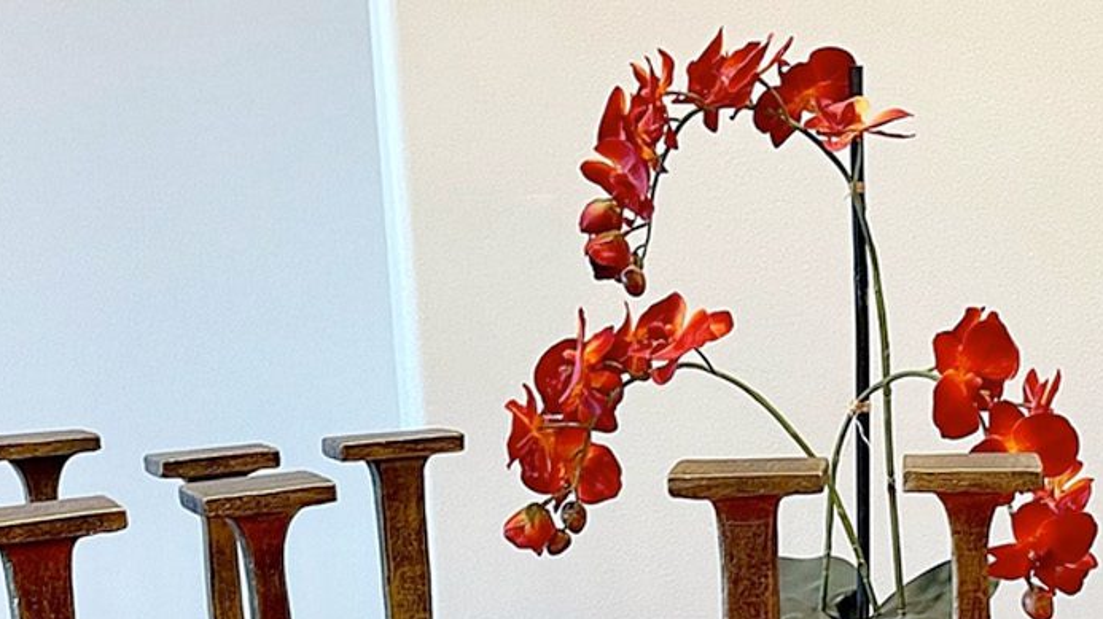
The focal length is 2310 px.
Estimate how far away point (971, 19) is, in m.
1.619
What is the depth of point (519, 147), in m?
1.621
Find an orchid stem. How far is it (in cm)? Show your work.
Pixel: (885, 389)
Endpoints: (855, 179), (906, 608)
Size in the image = sqrt((906 - 855)^2 + (608 - 179)^2) = 432 px
Real size ≈ 26.8 cm
Distance = focal length * real size / size in the image = 2310 * 26.8 / 432 = 143.3 cm
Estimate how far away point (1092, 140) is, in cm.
162.8
